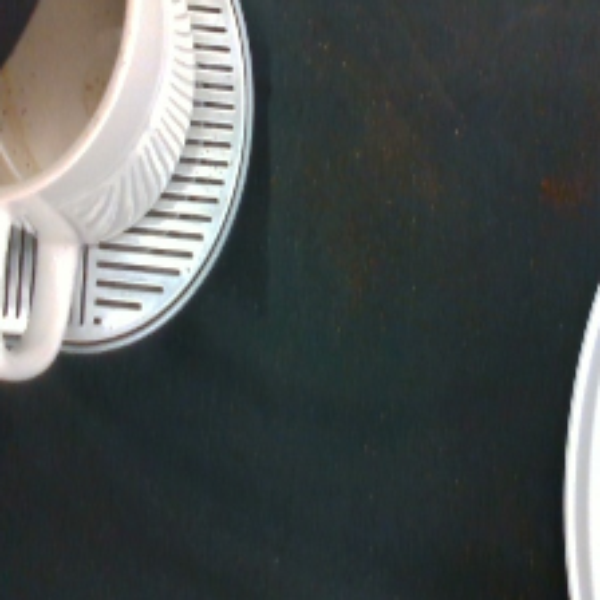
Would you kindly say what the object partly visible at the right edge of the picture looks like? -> It is a smooth white object with a curved rim, mostly out of view.
Please report the distance between the lens and the drip tray at 188,215. Tell me briefly. -> Depth: 11.7 inches.
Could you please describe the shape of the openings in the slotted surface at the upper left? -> Long, narrow slots
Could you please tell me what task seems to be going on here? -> Possibly making or serving coffee
